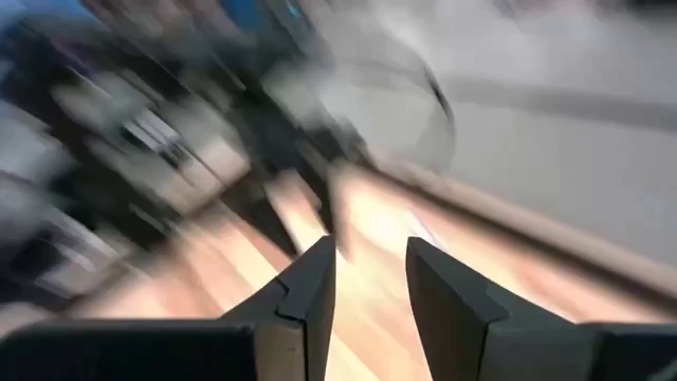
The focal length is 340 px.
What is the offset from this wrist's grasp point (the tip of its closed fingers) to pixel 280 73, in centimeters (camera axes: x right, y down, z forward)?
(-6.1, -12.3, 19.3)

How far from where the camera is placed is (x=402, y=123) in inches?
91.51

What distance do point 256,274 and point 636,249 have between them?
1.329m

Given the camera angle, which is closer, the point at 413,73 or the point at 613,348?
the point at 613,348

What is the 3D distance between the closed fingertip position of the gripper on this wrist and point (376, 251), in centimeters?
40.5

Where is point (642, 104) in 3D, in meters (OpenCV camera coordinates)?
(1.477, -0.428, 1.657)

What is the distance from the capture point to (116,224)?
637 mm

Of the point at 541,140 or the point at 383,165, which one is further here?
the point at 541,140

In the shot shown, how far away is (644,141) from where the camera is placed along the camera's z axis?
4.920 ft

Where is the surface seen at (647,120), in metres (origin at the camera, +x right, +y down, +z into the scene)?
(1.430, -0.334, 1.577)

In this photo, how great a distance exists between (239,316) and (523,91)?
2.407 meters

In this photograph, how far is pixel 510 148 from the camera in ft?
5.822

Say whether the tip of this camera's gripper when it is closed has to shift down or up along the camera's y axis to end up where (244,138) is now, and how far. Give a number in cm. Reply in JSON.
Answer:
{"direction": "up", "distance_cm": 7.1}

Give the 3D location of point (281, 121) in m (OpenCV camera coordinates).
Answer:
(-0.054, -0.067, 0.326)

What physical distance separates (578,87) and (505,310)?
2.363 metres

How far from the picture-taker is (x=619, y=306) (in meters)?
0.342

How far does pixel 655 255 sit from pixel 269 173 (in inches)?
55.82

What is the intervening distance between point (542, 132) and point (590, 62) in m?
0.702

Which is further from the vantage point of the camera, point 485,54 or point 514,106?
point 485,54

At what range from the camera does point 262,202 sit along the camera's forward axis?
1.023 ft

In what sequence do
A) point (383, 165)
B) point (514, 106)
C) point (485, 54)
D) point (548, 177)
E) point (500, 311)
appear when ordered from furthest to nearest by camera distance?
point (485, 54) → point (514, 106) → point (548, 177) → point (383, 165) → point (500, 311)

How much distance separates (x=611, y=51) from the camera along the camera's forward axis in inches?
80.49

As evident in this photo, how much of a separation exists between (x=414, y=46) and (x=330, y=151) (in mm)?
3196

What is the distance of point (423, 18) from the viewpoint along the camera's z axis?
11.639ft

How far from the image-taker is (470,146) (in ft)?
6.250

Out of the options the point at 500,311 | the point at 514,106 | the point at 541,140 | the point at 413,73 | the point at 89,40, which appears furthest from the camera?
the point at 413,73

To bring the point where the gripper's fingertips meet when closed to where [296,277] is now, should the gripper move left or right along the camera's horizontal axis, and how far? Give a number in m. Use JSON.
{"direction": "left", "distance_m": 0.020}
